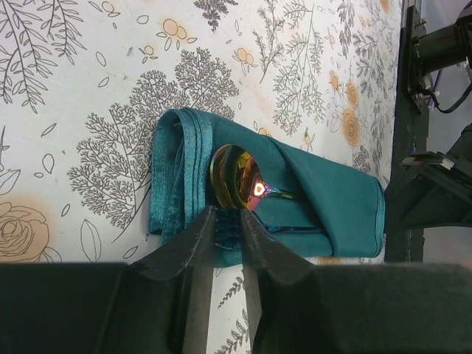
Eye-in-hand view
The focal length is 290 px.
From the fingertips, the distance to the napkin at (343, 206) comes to 0.135m.
